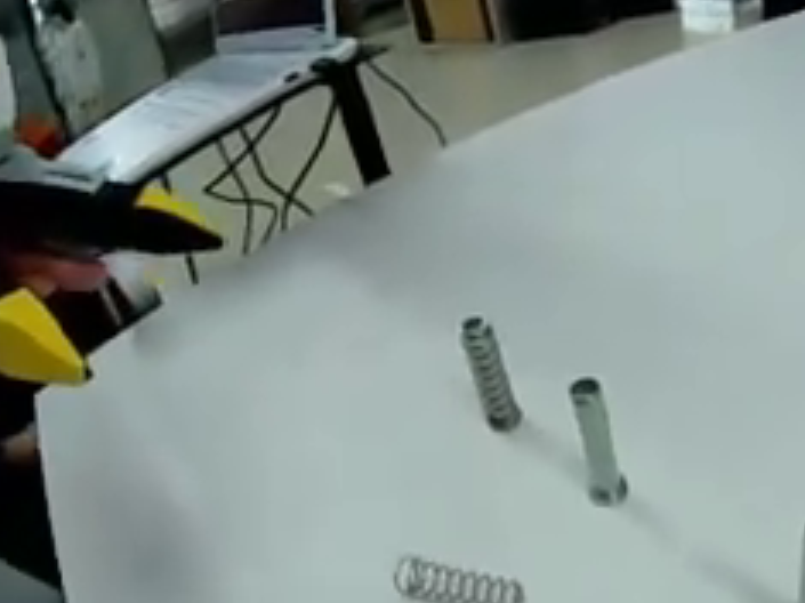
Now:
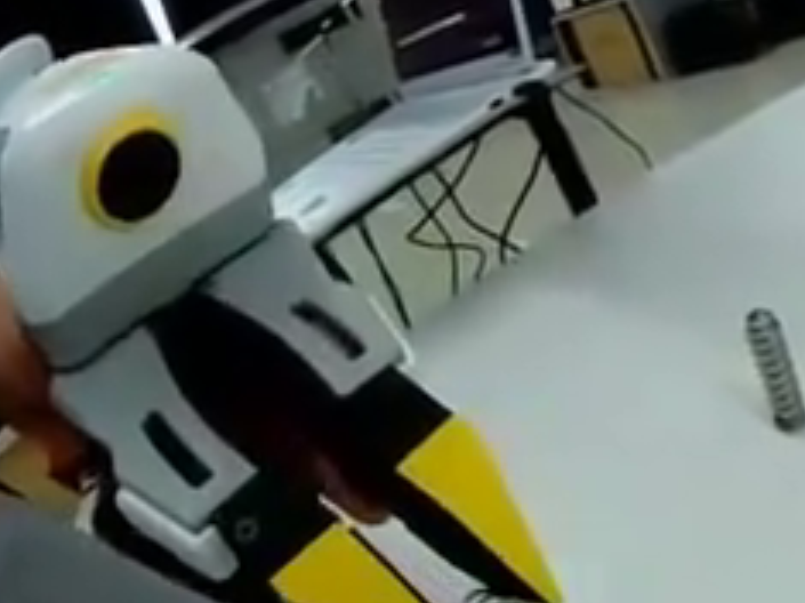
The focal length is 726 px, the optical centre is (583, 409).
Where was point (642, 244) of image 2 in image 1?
[408, 230]
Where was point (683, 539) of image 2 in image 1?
[391, 526]
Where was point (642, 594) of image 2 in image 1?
[337, 574]
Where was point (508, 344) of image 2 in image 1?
[273, 317]
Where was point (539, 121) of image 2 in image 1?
[343, 90]
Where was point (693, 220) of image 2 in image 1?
[465, 208]
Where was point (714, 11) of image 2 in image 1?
out of view
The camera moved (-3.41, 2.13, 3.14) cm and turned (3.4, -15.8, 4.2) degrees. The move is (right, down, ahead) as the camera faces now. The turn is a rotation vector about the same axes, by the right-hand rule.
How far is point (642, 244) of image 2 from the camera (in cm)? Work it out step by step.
Same point in image 1: (408, 230)
Lens distortion: too large to triangulate
Estimated depth: about 56.6 cm
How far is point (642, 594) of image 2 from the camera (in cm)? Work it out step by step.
Same point in image 1: (337, 574)
Lens distortion: too large to triangulate
Estimated depth: about 28.0 cm
